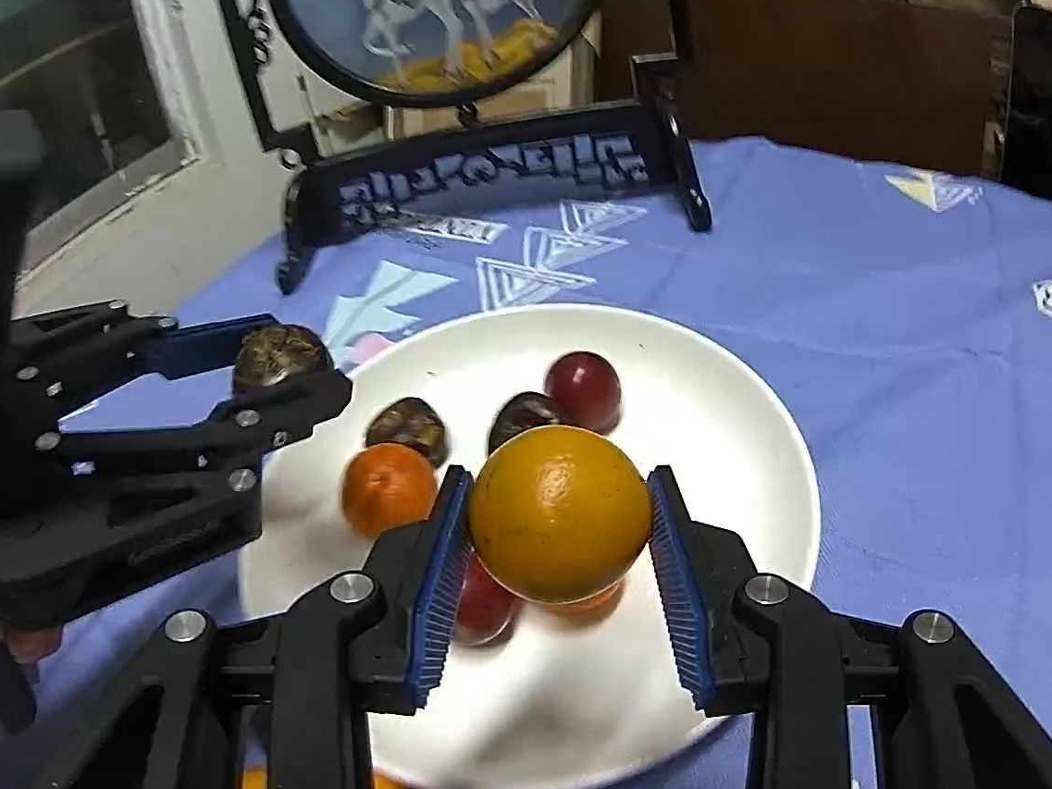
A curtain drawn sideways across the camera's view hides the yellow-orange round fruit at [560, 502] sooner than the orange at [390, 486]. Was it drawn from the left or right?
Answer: right
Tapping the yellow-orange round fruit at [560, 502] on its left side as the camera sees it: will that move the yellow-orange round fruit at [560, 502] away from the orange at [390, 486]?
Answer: yes
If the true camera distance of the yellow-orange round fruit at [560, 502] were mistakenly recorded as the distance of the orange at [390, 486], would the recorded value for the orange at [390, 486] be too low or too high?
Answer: too low
